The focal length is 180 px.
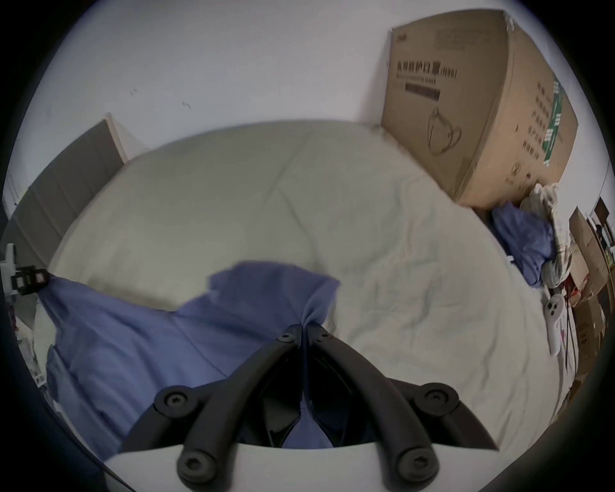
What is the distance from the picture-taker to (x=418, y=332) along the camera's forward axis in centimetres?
16.1

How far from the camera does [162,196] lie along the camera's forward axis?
0.327m

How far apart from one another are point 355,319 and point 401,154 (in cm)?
49.7

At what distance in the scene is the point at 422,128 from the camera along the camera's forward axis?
39.4 centimetres

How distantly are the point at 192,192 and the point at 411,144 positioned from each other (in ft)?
2.107

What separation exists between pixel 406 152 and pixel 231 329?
2.074ft

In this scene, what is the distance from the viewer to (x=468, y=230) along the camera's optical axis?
261 mm

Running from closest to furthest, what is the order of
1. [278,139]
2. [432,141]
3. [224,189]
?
[224,189] → [432,141] → [278,139]

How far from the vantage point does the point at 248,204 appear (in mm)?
288

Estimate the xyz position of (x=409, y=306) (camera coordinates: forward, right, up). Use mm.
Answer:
(181, 117, -69)

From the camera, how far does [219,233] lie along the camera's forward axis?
24.9 centimetres

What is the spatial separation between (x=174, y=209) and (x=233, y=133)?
46.4 cm

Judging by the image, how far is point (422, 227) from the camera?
0.259 m

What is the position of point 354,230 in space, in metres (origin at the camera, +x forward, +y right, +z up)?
(0.250, 0.066, 0.022)

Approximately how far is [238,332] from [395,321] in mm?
165

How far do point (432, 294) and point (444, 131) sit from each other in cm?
41.0

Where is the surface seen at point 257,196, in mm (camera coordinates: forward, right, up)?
(302, -88, 88)

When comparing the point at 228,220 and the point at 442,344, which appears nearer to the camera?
the point at 442,344

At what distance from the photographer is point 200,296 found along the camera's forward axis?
0.182m

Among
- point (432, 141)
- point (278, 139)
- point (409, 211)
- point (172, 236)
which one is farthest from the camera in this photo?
point (278, 139)

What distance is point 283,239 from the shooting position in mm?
241

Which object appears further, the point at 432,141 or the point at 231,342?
the point at 432,141

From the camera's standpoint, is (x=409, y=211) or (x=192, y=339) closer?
(x=192, y=339)
